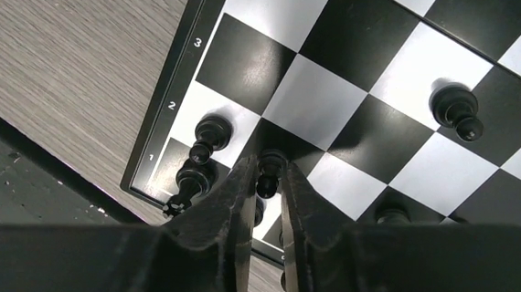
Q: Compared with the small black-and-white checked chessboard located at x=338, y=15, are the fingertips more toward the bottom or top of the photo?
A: bottom
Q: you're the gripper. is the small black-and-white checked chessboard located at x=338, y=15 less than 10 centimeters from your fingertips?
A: yes
